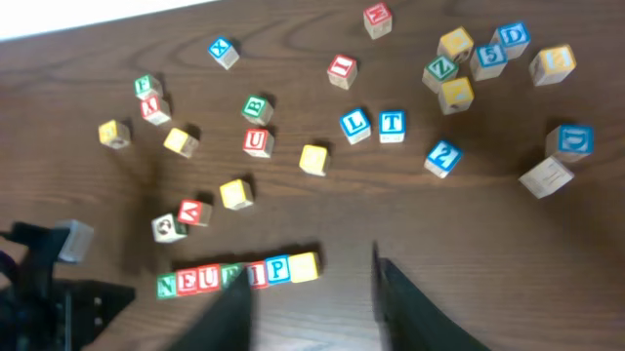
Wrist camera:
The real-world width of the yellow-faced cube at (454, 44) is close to 40 mm.
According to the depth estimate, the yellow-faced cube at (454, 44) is 395 mm from the camera.
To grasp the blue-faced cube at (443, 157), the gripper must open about 29 mm.
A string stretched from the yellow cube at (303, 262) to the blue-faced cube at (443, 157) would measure 204 mm.
